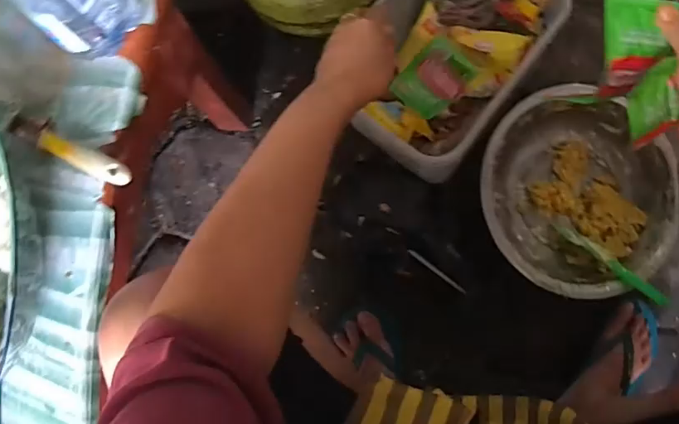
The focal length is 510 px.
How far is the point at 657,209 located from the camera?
60.4 cm

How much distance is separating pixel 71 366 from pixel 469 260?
499 mm

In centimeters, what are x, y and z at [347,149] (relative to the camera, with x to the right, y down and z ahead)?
(1.1, -8.9, 72.5)

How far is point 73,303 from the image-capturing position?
41.8 centimetres

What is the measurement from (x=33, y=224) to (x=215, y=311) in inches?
8.54

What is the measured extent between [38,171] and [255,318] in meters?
0.288

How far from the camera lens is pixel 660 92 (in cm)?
31.6

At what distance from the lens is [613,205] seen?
63.8 centimetres

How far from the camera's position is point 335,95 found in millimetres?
391

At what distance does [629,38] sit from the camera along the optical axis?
334mm

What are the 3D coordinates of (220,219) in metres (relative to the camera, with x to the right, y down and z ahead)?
(-0.080, 0.005, 0.333)

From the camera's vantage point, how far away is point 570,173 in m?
0.663

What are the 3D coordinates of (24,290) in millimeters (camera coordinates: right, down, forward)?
(-263, 66, 360)

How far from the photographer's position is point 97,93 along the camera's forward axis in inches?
17.46

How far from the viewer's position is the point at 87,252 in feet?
1.381

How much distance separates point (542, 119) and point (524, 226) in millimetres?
154
